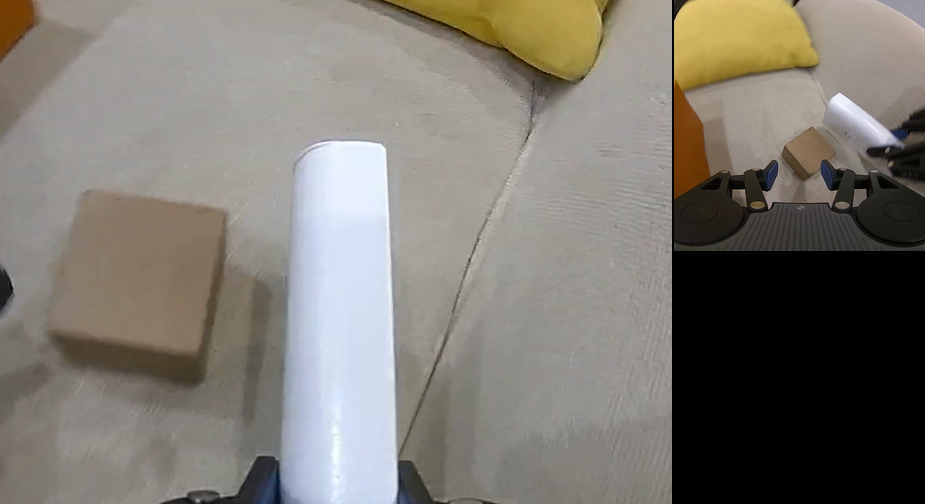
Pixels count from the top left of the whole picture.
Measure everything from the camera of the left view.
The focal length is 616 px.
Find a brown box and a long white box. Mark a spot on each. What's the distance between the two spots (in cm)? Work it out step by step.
Brown box: pixel (140, 283), depth: about 21.6 cm
Long white box: pixel (341, 344), depth: about 13.5 cm
Offset in the image plane: about 8.0 cm
Depth offset = 21.6 - 13.5 = 8.1 cm
Total distance = sqrt(offset in the image plane^2 + depth offset^2) = sqrt(8.0^2 + 8.1^2) = 11.4 cm
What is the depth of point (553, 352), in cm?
20.9
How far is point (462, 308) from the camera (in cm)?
29.2
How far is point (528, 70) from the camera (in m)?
0.36
